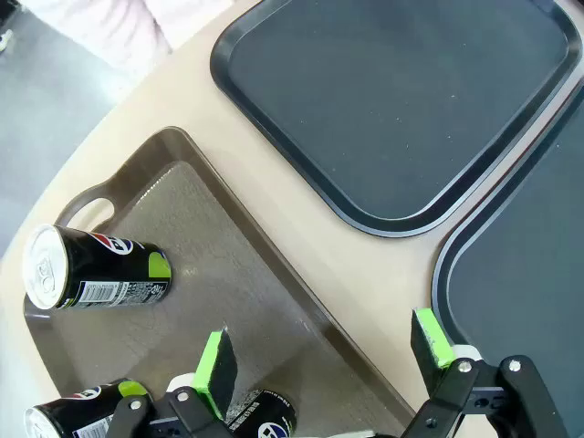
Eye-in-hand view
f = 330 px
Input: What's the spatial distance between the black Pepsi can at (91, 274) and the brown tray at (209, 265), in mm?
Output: 103 mm
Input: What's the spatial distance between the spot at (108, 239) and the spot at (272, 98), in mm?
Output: 174 mm
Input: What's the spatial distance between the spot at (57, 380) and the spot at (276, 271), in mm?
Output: 274 mm
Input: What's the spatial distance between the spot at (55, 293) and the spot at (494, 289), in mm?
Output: 294 mm
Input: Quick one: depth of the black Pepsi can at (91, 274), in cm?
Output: 17.2 cm
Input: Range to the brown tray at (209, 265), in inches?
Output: 10.2 in
